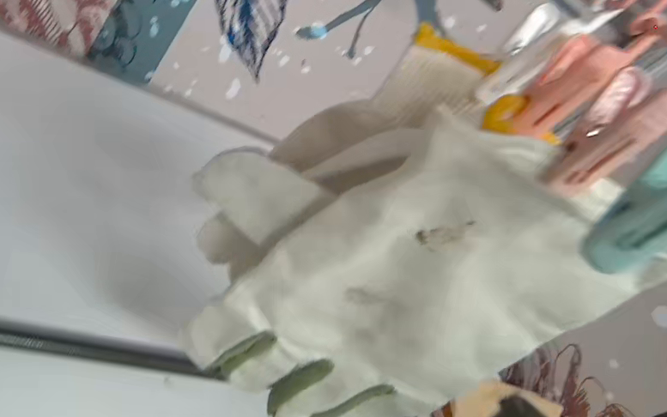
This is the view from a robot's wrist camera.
**Question:** How far do you reckon point <432, 305> is from point <332, 206> (centimeters)?
**Answer:** Approximately 6.5 centimeters.

**Question:** Point <94, 276> — depth (centimeters)?
**Answer:** 47.0 centimeters or so.

**Question:** Identify the one closer to the camera: point <261, 12> or point <332, 206>.
**Answer:** Point <332, 206> is closest.

**Question:** Length of the straight line joining point <238, 416> and point <130, 252> (centimeters)?
**Answer:** I'd say 15.8 centimeters.

**Question:** Kindly provide the distance between point <268, 89> and point <261, 12>. In centimeters, please.
**Answer:** Just about 12.1 centimeters.

**Question:** Estimate the distance from the camera to point <432, 305>. In centimeters, please.
**Answer:** Depth: 31.8 centimeters.

